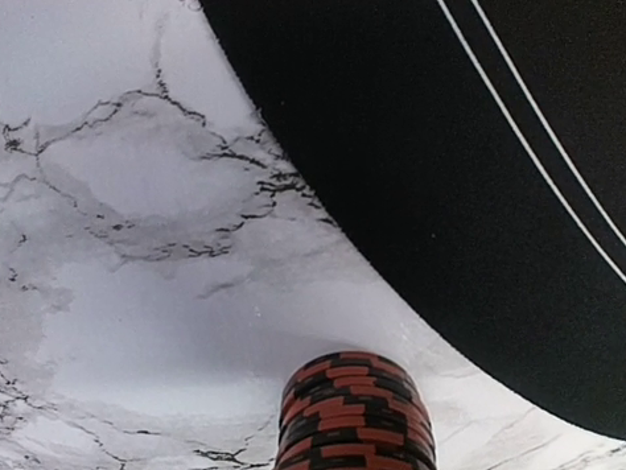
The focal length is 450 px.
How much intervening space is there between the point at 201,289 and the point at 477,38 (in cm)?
8.9

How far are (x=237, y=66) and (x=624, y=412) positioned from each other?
0.511ft

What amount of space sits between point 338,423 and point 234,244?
0.048 metres

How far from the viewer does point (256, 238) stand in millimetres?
106

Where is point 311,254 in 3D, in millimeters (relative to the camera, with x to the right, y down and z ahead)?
(0, 5, 106)

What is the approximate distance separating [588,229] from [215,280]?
3.75 inches

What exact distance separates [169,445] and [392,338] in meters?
0.083

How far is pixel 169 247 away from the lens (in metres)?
0.108

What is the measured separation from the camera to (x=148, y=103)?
0.097 metres

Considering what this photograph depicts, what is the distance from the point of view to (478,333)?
4.28 inches

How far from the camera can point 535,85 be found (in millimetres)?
87

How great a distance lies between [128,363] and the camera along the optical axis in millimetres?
121

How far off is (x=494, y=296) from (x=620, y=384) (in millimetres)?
61

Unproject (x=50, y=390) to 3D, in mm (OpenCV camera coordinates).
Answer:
(-91, 51, 128)

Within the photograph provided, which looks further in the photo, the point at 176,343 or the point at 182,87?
the point at 176,343

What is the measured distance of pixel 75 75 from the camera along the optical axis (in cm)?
9.5

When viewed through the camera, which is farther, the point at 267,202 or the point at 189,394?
the point at 189,394

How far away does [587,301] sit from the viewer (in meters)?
0.104

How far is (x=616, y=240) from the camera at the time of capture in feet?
0.320

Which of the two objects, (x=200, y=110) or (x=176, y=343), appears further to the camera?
(x=176, y=343)

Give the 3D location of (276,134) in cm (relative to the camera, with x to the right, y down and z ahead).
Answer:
(-0.8, -2.2, 9.6)
